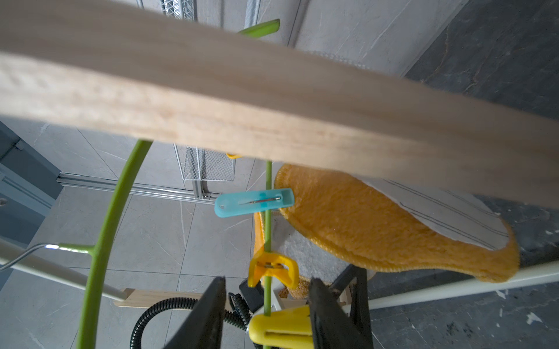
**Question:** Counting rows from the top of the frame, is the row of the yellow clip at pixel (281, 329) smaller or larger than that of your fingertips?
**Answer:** larger

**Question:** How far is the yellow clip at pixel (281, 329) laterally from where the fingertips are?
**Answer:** right by 7 mm

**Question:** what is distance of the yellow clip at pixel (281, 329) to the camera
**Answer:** 116 mm

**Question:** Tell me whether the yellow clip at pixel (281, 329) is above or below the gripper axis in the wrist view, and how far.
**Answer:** down by 40 mm

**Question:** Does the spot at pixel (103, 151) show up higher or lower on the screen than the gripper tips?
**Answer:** higher

